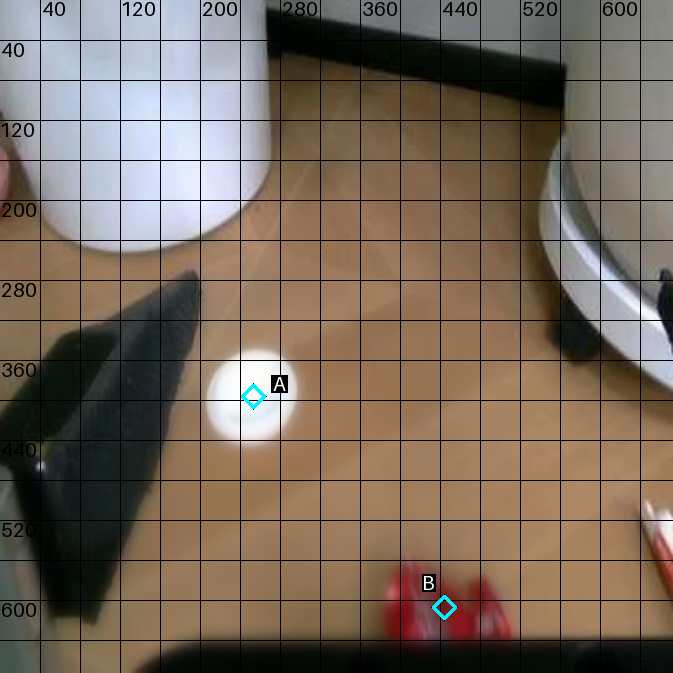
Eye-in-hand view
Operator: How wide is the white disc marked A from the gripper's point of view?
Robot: 9.4 cm or so.
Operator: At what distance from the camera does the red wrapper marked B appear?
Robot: Around 40.3 cm.
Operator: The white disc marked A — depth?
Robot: Maybe 55.6 cm.
